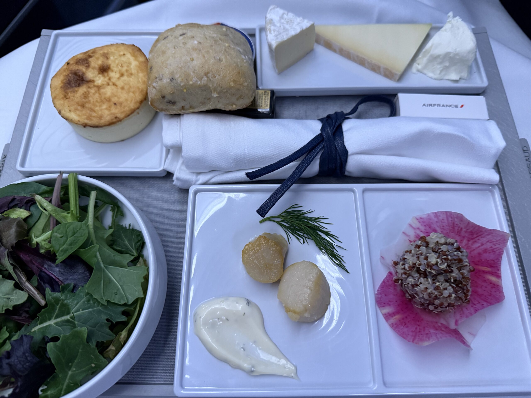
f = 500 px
For a two-finger grasp, how wide is the seeded bread roll at [200, 70]?
[A] 10.0 cm
[B] 4.6 cm
[C] 6.7 cm
[D] 14.7 cm
=> C
For a two-finger grasp, how wide is the hard cheese wedge at [375, 44]?
[A] 1.0 cm
[B] 6.8 cm
[C] 1.8 cm
[D] 3.5 cm
=> D
For a two-finger grasp, how wide is the watermelon radish slice at [480, 280]?
[A] 8.1 cm
[B] 5.8 cm
[C] 11.4 cm
=> A
How far off is the watermelon radish slice at [480, 280] from whoever took this picture?
[A] 30.5 cm
[B] 52.5 cm
[C] 17.7 cm
=> A
what length is the white rectangular plate at [355, 76]
[A] 35.5 cm
[B] 73.6 cm
[C] 17.1 cm
=> C
How long is the folded white napkin physically?
[A] 11.4 cm
[B] 45.2 cm
[C] 22.7 cm
[D] 5.7 cm
=> C
